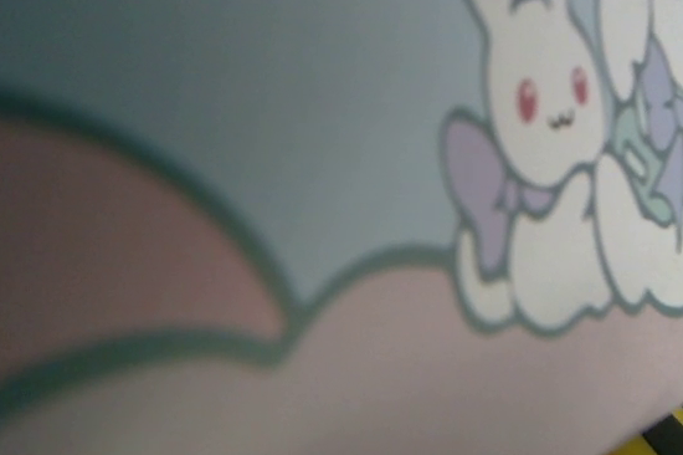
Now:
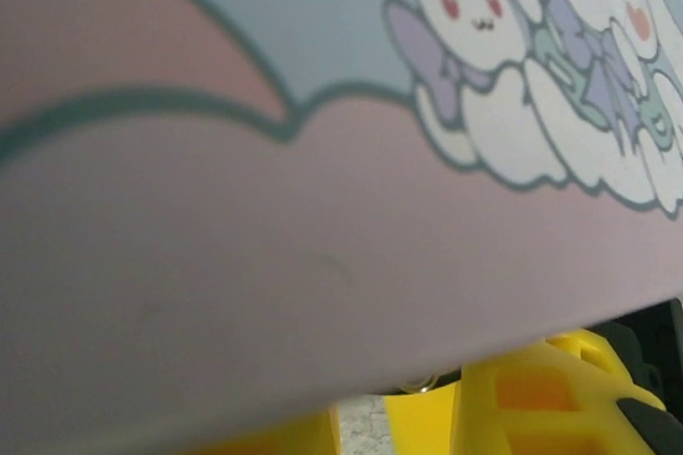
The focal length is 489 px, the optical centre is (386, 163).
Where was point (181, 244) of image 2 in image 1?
out of view
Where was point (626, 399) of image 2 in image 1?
on the gripper
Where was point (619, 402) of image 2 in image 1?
on the gripper
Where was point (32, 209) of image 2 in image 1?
out of view
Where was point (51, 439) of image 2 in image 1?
out of view
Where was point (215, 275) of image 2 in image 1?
out of view
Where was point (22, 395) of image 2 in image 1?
out of view
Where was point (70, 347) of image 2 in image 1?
out of view
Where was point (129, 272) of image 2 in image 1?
out of view
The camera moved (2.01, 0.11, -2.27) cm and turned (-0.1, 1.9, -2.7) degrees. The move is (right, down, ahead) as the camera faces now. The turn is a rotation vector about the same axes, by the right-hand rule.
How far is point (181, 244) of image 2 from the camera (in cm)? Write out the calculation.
Same point in image 1: out of view, so can't triangulate
Estimated depth ≈ 3.2 cm
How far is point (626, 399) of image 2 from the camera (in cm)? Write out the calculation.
Same point in image 1: it moves with the camera, so can't triangulate
Estimated depth ≈ 6.2 cm
